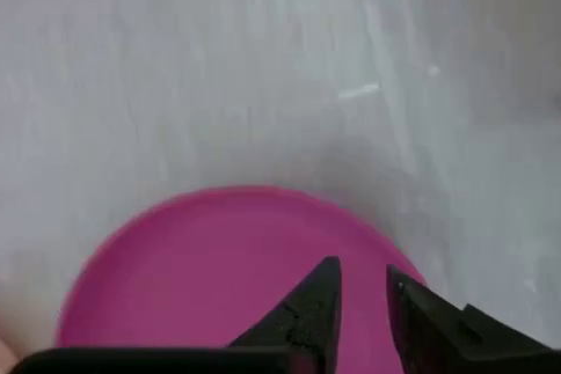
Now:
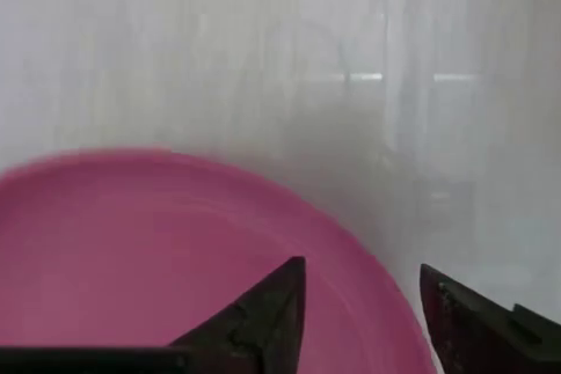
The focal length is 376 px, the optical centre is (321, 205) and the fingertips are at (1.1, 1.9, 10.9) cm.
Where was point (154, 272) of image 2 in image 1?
[230, 278]
